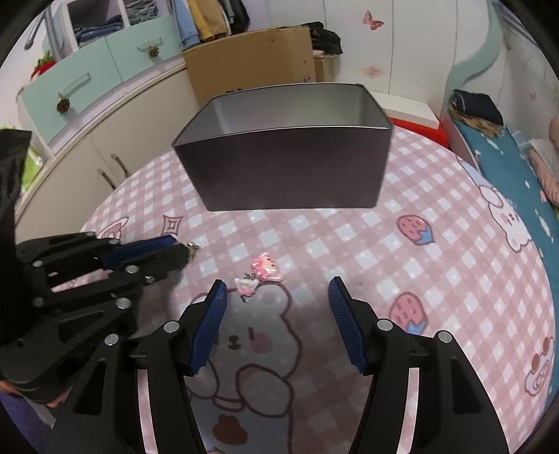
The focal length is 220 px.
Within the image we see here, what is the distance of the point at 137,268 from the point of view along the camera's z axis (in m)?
0.102

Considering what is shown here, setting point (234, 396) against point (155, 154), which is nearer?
point (234, 396)

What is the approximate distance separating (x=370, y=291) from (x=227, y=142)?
0.124 metres

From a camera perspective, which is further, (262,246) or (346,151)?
(262,246)

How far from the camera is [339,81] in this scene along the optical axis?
1094 mm

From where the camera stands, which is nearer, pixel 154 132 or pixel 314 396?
pixel 314 396

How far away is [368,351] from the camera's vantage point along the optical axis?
0.065 meters

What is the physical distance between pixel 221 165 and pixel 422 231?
151 millimetres

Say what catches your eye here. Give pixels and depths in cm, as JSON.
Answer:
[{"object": "dark open tin box", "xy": [287, 168], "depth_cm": 13.3}, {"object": "pink checked cover", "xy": [419, 265], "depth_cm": 12.0}, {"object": "gold hook", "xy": [191, 249], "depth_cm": 15.2}]

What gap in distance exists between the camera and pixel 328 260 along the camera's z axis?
0.135 metres

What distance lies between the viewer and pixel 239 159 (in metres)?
0.129

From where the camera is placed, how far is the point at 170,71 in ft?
1.988

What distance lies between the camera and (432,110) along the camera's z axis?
0.958 meters

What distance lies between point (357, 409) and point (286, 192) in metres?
0.146

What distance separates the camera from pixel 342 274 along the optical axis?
12.8cm

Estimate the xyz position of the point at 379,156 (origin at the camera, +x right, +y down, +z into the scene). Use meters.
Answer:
(0.065, -0.047, 0.117)

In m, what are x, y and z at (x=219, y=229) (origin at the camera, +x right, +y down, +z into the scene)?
(-0.043, -0.003, 0.164)

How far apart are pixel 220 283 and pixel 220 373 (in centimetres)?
5.5
